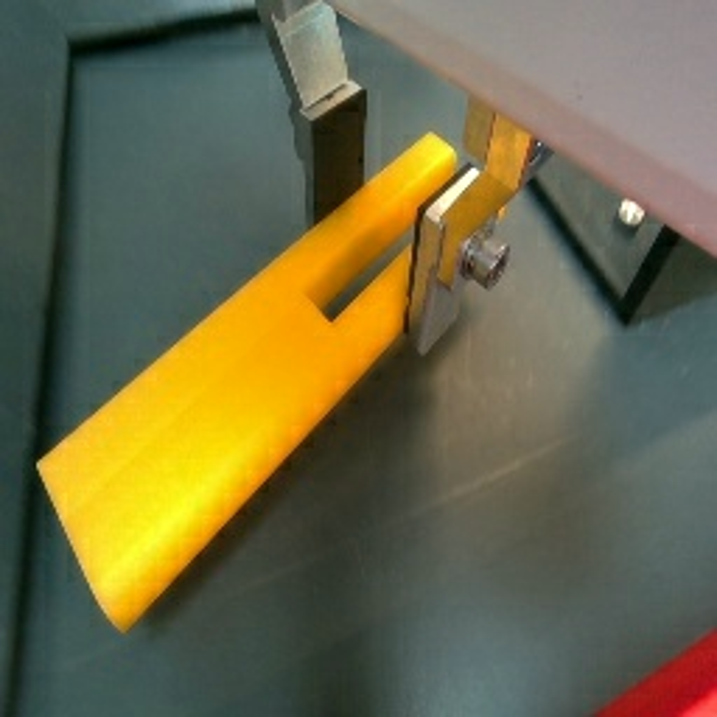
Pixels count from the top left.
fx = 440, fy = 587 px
Measured from the camera, pixel column 60, row 435 is 14.4 centimeters away.
Seen from the camera, pixel column 362, row 281 lies at a depth of 17.3 centimeters.
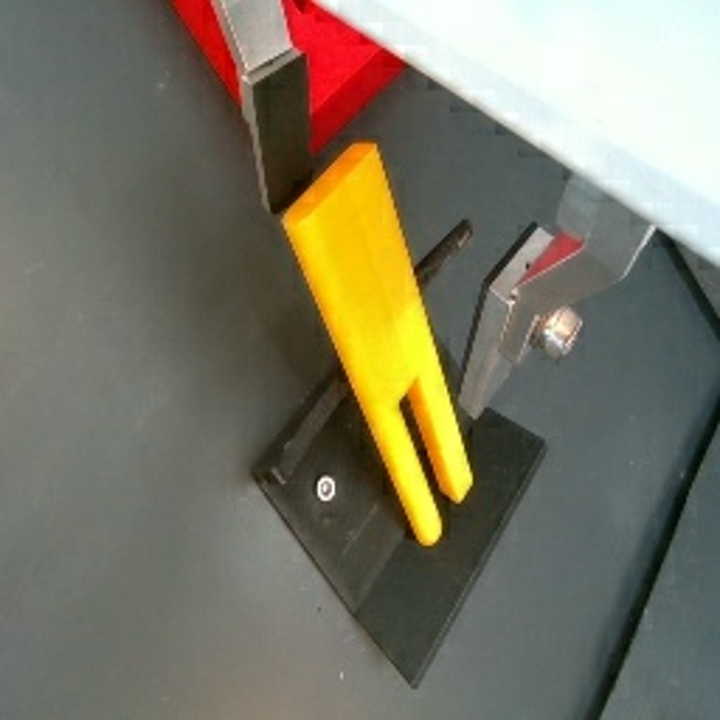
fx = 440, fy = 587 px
Measured from the camera, pixel column 248, row 662 is 21.2 centimeters away.
Seen from the camera, pixel column 316, row 395 lies at a depth of 21.4 centimeters.
